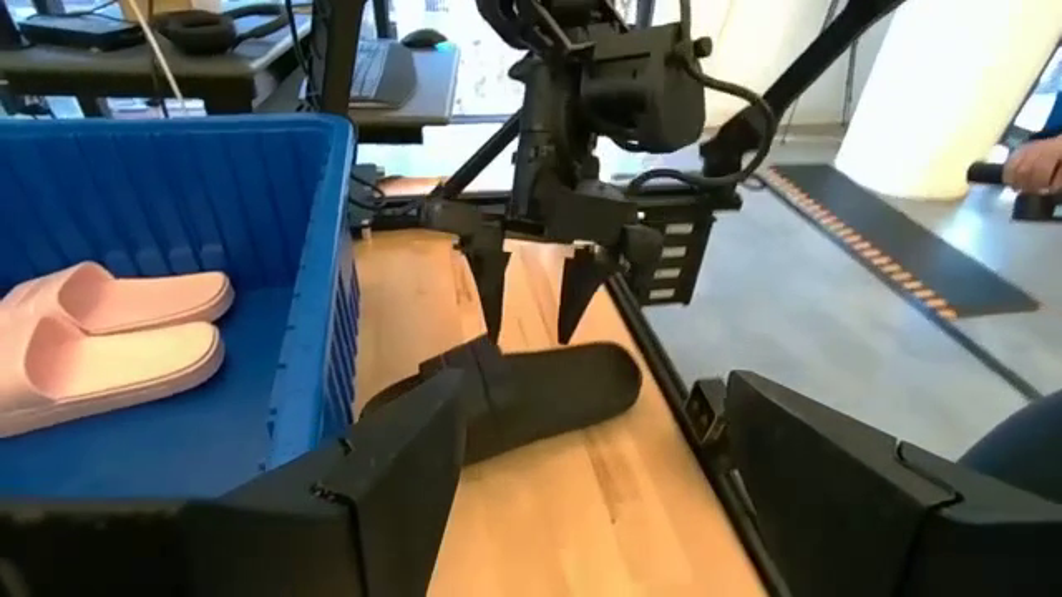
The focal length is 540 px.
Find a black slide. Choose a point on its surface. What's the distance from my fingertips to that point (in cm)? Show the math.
Where the fingertips would meet: pixel (585, 397), depth: about 11.0 cm
Black slide: pixel (536, 395), depth: about 50.0 cm
Forward = object depth - fingertip depth = 50.0 - 11.0 = 39.0 cm
Right of the fingertips: about -0.9 cm
Down from the fingertips: about 6.6 cm
Straight-line distance = sqrt(forward^2 + right^2 + down^2) = sqrt(39.0^2 + (-0.9)^2 + 6.6^2) = 39.6 cm
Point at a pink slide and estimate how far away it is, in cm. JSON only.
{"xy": [75, 375], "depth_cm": 48.0}
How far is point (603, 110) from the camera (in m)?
0.367
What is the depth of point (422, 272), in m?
0.721
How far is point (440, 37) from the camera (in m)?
1.597
